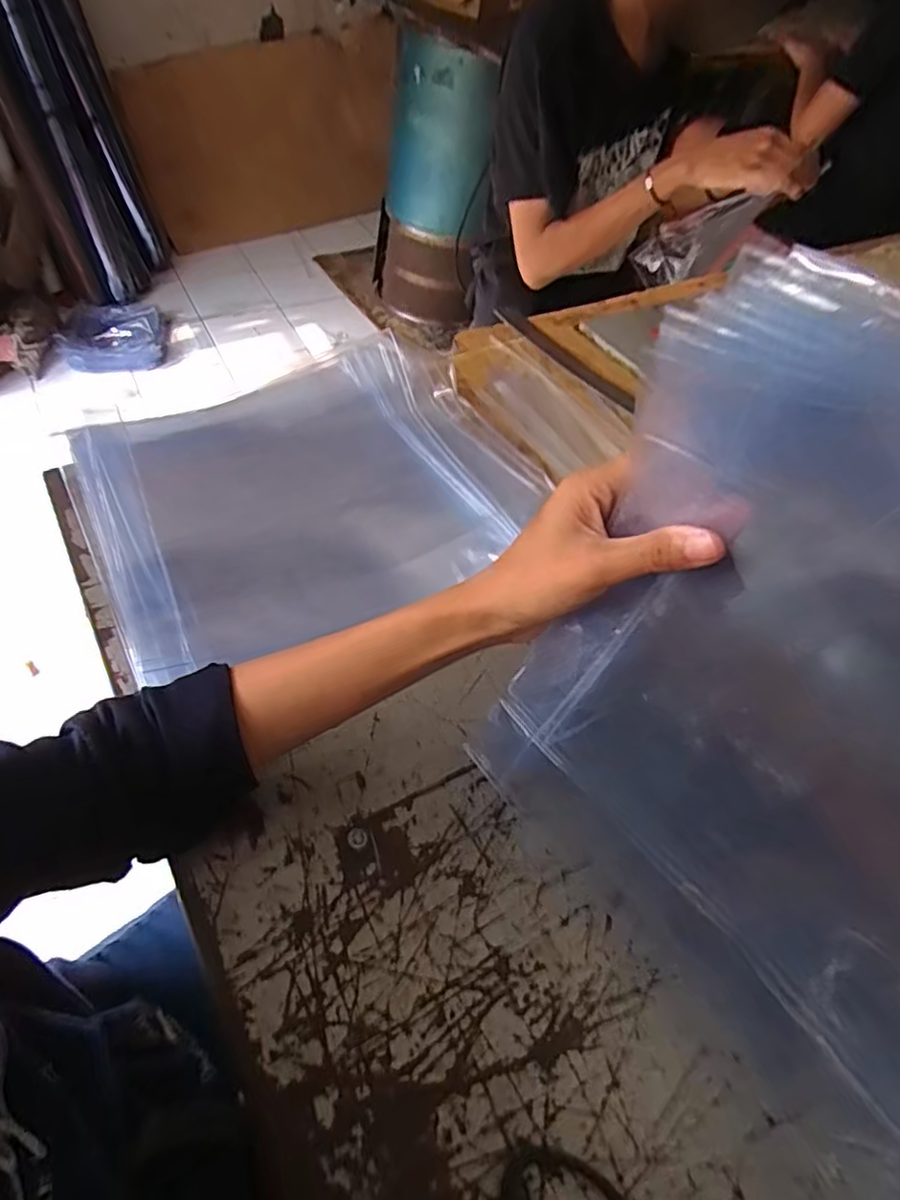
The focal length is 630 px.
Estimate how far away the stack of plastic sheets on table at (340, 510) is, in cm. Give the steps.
Opposite edges: (113, 612), (546, 480)
True size ≈ 36.8 cm
Apparent size = √((546 - 113)² + (612 - 480)²) = 453 px
Distance from the camera = focal length · true size / apparent size = 630 · 36.8 / 453 = 51.2 cm
